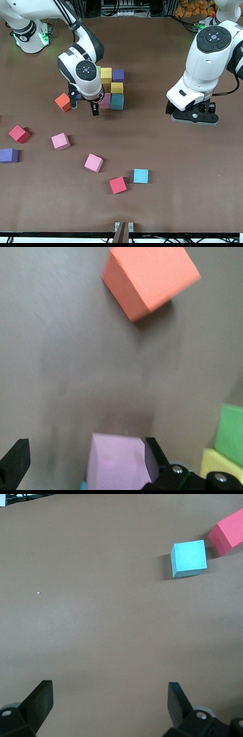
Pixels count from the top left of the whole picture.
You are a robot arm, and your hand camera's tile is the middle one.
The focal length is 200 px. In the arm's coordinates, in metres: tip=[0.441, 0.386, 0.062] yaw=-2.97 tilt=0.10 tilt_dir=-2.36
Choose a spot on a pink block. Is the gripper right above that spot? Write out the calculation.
Pink block: pixel (117, 460)
Where the gripper would land: (86, 416)
Offset right in the image ≈ 0.026 m
Offset up in the image ≈ -0.024 m
Image right, in the arm's axes = (cos(yaw), sin(yaw)) = (cos(-2.97), sin(-2.97)) = (-0.985, -0.171)
Image up, in the arm's axes = (-sin(yaw), cos(yaw)) = (0.171, -0.985)
Move = offset right × image right + offset up × image up = 0.026 × (-0.985, -0.171) + (-0.024) × (0.171, -0.985) = (-0.030, 0.019) m
New position = tip + move = (0.441, 0.386) + (-0.030, 0.019) = (0.411, 0.405) m
Distance to move = √((-0.030)² + 0.019²) = 0.036 m
Lined up (within 0.02 m)? 0.036 ≥ 0.02, so no
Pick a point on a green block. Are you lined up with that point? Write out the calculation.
Green block: pixel (241, 437)
Where the gripper would land: (86, 416)
Offset right in the image ≈ 0.173 m
Offset up in the image ≈ -0.022 m
Image right, in the arm's axes = (cos(yaw), sin(yaw)) = (cos(-2.97), sin(-2.97)) = (-0.985, -0.171)
Image up, in the arm's axes = (-sin(yaw), cos(yaw)) = (0.171, -0.985)
Move = offset right × image right + offset up × image up = 0.173 × (-0.985, -0.171) + (-0.022) × (0.171, -0.985) = (-0.174, -0.008) m
New position = tip + move = (0.441, 0.386) + (-0.174, -0.008) = (0.267, 0.378) m
Distance to move = √((-0.174)² + (-0.008)²) = 0.174 m
Lined up (within 0.02 m)? 0.174 ≥ 0.02, so no
